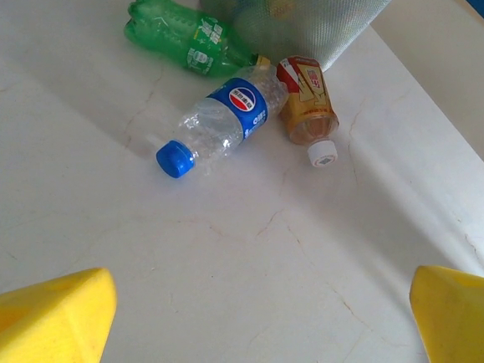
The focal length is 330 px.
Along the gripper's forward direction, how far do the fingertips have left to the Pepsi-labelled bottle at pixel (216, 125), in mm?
Looks like 211 millimetres.

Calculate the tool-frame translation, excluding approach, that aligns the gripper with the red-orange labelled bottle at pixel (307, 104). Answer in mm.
Shift 51 millimetres right and 27 millimetres down.

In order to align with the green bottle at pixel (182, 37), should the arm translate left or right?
Hmm, left.

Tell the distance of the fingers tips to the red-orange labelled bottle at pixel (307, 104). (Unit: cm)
Close to 28.8 centimetres.

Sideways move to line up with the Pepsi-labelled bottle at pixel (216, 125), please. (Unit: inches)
Probably 1.6 inches left.

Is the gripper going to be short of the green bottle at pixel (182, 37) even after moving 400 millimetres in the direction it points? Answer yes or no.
No

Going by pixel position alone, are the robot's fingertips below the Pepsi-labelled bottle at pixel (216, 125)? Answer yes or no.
Yes.

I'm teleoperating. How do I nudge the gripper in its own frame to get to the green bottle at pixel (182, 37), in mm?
Move the gripper 81 millimetres left, 41 millimetres up and 292 millimetres forward.

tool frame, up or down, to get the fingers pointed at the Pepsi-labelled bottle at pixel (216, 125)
You'd move down.

